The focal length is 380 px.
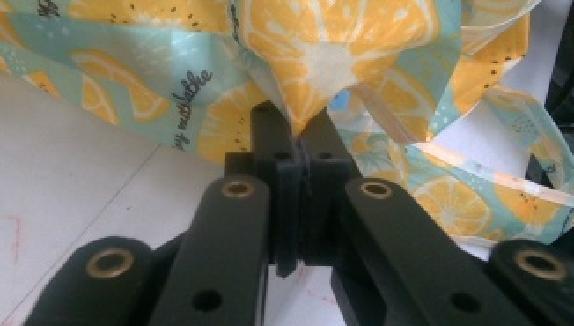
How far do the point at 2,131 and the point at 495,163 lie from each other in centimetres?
28.8

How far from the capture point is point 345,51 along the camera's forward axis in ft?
0.345

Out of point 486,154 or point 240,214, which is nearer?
point 240,214

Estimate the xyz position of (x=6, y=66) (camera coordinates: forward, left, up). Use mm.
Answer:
(151, 119, 41)

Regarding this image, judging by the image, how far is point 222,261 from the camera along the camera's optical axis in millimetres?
60

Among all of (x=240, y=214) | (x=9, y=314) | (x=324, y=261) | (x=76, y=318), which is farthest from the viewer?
(x=9, y=314)

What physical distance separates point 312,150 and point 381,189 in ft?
0.062

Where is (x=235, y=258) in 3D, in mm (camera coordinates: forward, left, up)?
(61, 8, -15)

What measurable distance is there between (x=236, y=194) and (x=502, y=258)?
1.91 inches

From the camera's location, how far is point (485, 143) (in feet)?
0.892

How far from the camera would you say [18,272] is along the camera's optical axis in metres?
0.142

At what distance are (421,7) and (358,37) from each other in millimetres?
20

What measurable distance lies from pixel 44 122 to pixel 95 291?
0.146 m

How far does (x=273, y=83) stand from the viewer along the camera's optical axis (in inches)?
4.24

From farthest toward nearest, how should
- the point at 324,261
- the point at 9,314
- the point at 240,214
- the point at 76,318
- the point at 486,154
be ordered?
the point at 486,154
the point at 9,314
the point at 324,261
the point at 240,214
the point at 76,318

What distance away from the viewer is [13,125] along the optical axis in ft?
0.529

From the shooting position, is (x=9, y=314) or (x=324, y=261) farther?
(x=9, y=314)

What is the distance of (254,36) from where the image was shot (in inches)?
3.85

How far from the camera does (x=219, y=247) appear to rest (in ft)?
0.206

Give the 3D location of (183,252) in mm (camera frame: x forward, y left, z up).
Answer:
(61, 17, -15)

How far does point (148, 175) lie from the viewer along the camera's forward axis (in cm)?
17.6

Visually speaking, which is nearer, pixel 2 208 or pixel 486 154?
pixel 2 208

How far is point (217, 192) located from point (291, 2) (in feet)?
0.167
